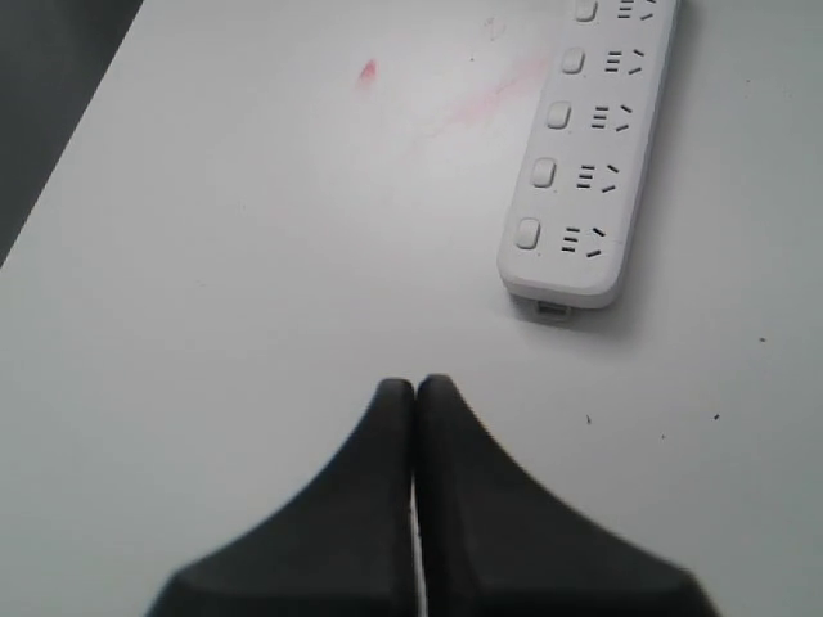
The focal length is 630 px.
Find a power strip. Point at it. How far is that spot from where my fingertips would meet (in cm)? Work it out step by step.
Where the fingertips would meet: pixel (418, 448), depth ≈ 12.0 cm
Power strip: pixel (570, 221), depth ≈ 37.2 cm
Forward = object depth − fingertip depth = 37.2 − 12.0 = 25.2 cm
Right of the fingertips ≈ 9.3 cm
Down from the fingertips ≈ -6.6 cm
Straight-line distance = √(forward² + right² + down²) = √(25.2² + 9.3² + (-6.6)²) = 27.7 cm
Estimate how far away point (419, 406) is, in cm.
10.3
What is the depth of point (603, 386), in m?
0.36
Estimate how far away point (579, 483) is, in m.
0.34
